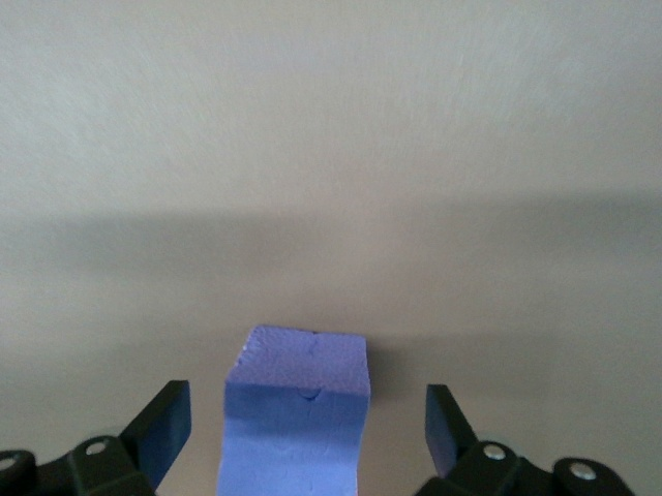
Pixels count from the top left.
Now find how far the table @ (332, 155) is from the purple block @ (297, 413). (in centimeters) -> 11.3 cm
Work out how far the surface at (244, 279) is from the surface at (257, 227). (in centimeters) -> 2.8 cm
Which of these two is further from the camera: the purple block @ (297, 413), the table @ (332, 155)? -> the table
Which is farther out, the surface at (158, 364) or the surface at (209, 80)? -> the surface at (158, 364)
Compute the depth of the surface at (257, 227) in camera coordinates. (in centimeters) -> 19.6 cm
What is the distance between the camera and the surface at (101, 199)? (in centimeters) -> 19.5 cm
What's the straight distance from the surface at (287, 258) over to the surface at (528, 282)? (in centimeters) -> 12.0 cm
